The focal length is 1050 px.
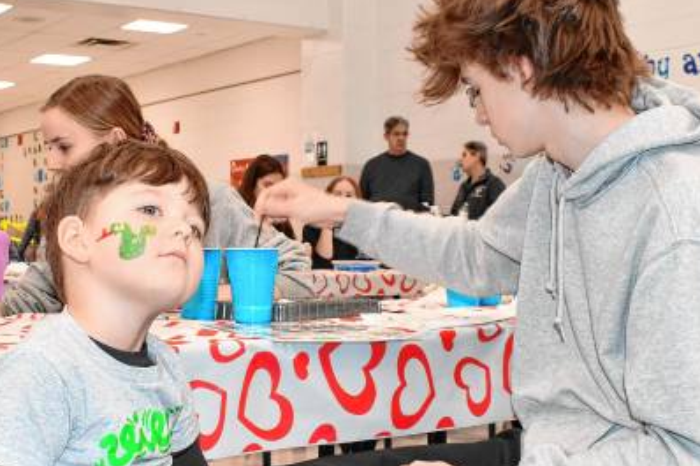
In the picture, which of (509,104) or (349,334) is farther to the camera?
(349,334)

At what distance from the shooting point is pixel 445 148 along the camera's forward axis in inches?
347

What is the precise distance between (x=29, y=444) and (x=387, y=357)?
0.78 metres

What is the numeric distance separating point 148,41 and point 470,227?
9.55 meters

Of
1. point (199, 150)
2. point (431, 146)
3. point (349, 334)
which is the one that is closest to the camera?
point (349, 334)

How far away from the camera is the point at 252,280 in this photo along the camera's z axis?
69.0 inches

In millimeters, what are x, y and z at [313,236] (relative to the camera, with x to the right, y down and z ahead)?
(-237, 24, 6872)

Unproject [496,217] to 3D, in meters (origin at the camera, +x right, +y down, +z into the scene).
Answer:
(0.24, -0.03, 1.73)

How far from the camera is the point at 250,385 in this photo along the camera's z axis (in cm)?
160

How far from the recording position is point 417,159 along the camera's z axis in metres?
8.47

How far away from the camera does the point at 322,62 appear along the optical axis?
9.71 metres

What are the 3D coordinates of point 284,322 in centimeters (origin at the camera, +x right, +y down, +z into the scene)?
(-11, 15, 180)

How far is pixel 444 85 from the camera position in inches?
58.2

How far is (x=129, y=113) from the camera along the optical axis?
2.24 meters

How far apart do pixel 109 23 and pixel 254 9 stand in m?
1.68

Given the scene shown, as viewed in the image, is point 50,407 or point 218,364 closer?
point 50,407

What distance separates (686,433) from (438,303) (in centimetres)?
111

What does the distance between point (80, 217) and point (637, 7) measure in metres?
6.68

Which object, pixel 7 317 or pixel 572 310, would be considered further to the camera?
pixel 7 317

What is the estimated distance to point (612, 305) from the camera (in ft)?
4.18

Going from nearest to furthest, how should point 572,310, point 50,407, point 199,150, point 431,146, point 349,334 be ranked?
1. point 50,407
2. point 572,310
3. point 349,334
4. point 431,146
5. point 199,150

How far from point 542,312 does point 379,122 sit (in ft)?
27.1

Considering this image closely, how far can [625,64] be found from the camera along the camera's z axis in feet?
4.47
